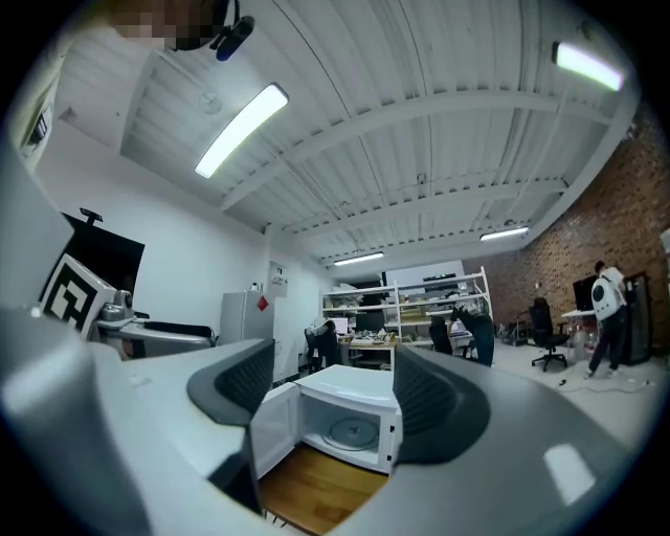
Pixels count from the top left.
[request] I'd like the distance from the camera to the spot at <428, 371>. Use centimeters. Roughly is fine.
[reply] 5 centimeters
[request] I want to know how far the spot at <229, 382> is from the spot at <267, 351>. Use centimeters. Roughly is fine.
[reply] 3 centimeters
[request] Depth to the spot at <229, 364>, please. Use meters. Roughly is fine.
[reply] 0.05 meters
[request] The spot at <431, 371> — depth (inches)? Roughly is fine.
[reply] 2 inches
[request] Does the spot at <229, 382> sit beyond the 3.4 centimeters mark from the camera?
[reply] Yes
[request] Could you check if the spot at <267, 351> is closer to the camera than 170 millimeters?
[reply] Yes
